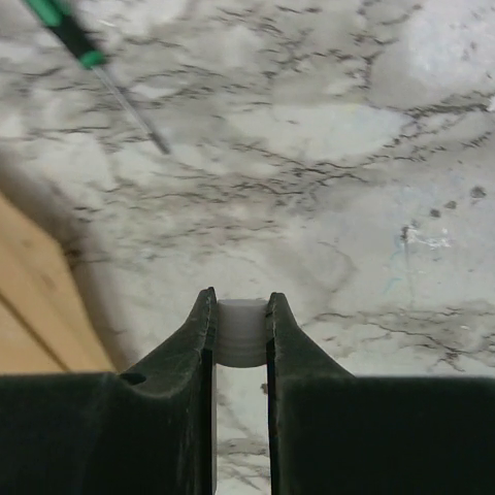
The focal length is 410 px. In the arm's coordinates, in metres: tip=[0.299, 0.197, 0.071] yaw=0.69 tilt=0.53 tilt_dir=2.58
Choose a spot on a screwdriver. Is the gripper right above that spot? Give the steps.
Screwdriver: pixel (63, 28)
Going straight down, the gripper lands at: (277, 247)
Error right in the image ≈ -0.090 m
Error up in the image ≈ 0.100 m
Image right, in the arm's axes = (cos(yaw), sin(yaw)) = (cos(0.69), sin(0.69)) = (0.771, 0.637)
Image up, in the arm's axes = (-sin(yaw), cos(yaw)) = (-0.637, 0.771)
Move = error right × image right + error up × image up = -0.090 × (0.771, 0.637) + 0.100 × (-0.637, 0.771) = (-0.133, 0.020) m
Target = tip + move = (0.299, 0.197) + (-0.133, 0.020) = (0.166, 0.217) m
Distance to move = √((-0.133)² + 0.020²) = 0.134 m
Lined up (within 0.02 m)? 0.134 ≥ 0.02, so no
